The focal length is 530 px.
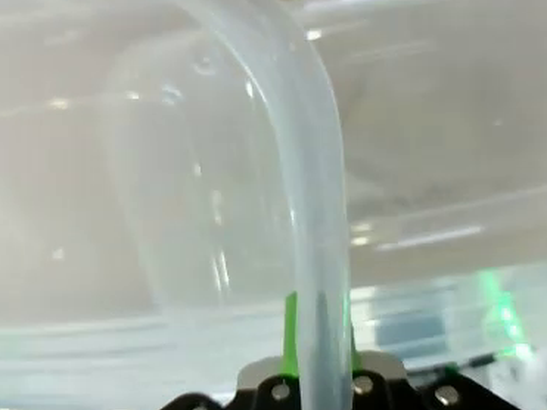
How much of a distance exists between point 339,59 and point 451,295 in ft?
0.657

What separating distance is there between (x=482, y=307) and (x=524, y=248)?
0.059 metres

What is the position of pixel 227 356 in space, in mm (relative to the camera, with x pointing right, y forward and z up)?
(-34, 383, -111)

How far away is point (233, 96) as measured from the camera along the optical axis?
1.013 feet

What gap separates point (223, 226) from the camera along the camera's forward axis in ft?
1.135

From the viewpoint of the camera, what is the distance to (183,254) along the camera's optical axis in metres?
0.357

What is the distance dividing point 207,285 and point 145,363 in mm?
88

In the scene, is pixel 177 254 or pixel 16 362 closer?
pixel 177 254

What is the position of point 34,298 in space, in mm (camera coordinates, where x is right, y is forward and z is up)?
(-186, 386, -72)

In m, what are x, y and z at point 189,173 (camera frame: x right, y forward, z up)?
(-0.052, 0.331, 0.020)

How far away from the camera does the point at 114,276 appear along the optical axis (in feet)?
1.214

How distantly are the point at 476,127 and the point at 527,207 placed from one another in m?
0.076

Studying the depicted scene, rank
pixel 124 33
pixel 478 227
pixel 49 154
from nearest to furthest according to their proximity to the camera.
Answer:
pixel 124 33 → pixel 49 154 → pixel 478 227

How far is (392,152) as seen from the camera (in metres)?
0.347

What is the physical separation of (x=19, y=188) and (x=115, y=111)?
95 millimetres

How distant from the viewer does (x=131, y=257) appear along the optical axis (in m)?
0.362

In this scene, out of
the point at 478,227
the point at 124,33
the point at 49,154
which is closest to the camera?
the point at 124,33

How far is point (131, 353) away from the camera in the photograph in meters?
0.391

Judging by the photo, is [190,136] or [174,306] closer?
[190,136]

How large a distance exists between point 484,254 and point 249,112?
0.205 metres

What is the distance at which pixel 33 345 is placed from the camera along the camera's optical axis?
40.0 cm

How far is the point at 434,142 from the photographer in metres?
0.343

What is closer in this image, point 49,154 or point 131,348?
point 49,154
